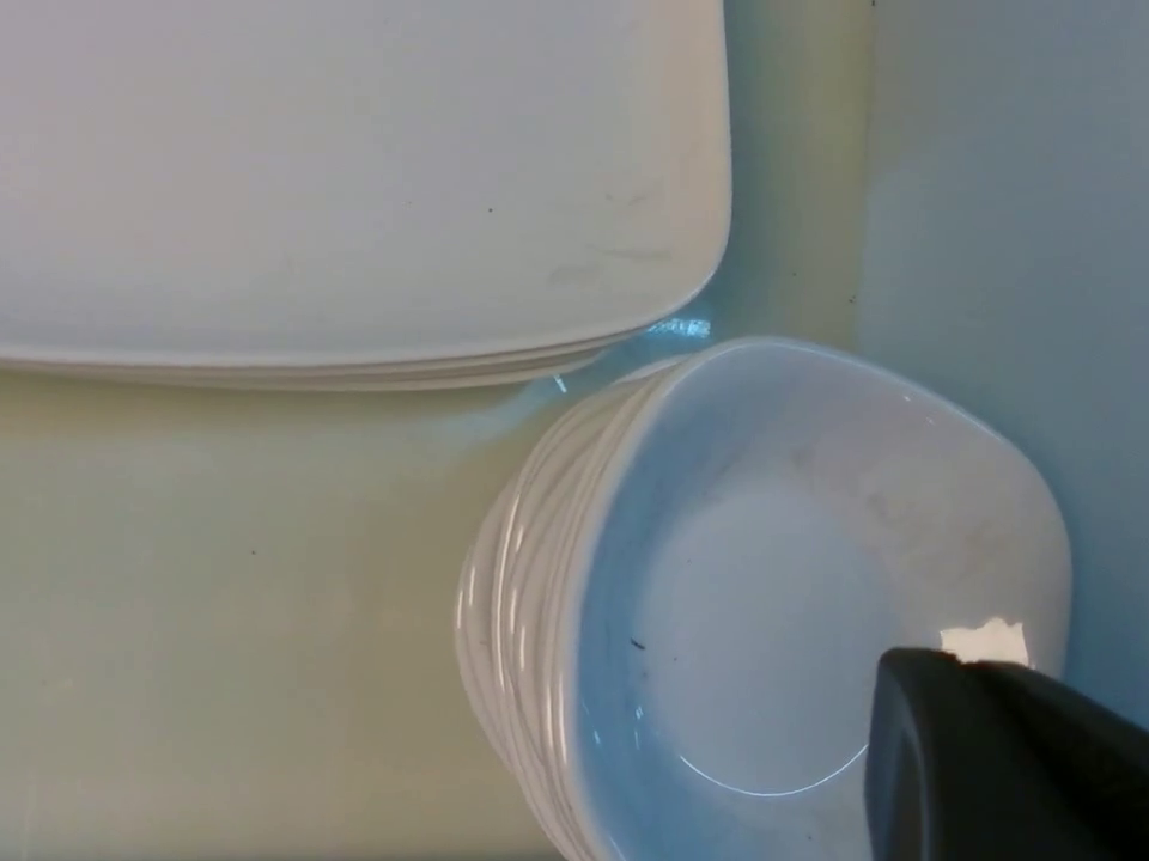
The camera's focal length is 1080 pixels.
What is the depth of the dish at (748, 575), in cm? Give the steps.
Actual size ≈ 15.1 cm
Opposite edges: (459, 599), (1070, 599)
Apparent size = 1070 − 459 = 611 px
Depth = focal length × actual size ÷ apparent size = 1080 × 15.1 ÷ 611 = 26.7 cm
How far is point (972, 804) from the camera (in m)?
0.08
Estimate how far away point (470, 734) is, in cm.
28.2
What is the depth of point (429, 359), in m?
0.25
